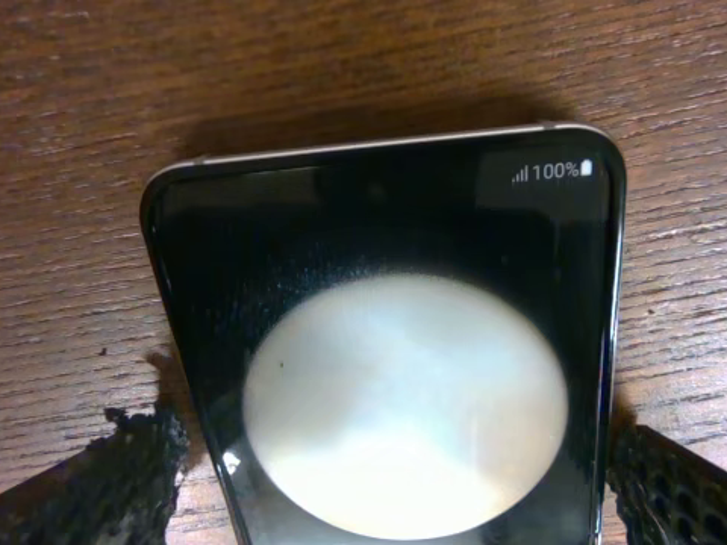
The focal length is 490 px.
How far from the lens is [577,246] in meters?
0.07

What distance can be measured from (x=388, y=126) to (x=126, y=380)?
66mm

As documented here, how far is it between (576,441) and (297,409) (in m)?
0.05

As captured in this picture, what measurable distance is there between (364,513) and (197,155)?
68 millimetres

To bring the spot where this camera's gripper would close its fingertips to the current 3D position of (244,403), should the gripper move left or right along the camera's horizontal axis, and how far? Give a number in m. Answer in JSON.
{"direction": "left", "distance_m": 0.027}

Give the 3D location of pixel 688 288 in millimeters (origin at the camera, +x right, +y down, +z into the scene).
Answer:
(54, 3, 77)

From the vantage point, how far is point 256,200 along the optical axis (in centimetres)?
7.3

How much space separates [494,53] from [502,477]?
2.76 inches

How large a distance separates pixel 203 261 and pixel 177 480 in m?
0.05

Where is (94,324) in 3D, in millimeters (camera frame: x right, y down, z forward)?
(-47, 9, 90)

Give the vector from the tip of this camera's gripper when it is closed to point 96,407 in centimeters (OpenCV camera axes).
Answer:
(-5.7, -0.8, 0.2)

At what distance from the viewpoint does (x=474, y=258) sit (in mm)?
73

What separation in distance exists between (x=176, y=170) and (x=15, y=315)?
44mm

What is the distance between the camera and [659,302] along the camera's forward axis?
7.9cm

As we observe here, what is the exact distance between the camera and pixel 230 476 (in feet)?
0.30

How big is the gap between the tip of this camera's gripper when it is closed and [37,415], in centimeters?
7.0

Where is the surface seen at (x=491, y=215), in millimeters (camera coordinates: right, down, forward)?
(19, -8, 71)

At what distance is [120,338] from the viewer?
9.0 cm

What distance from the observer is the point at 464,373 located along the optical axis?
0.08m

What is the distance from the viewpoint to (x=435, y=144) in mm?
68

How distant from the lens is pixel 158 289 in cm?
8.6
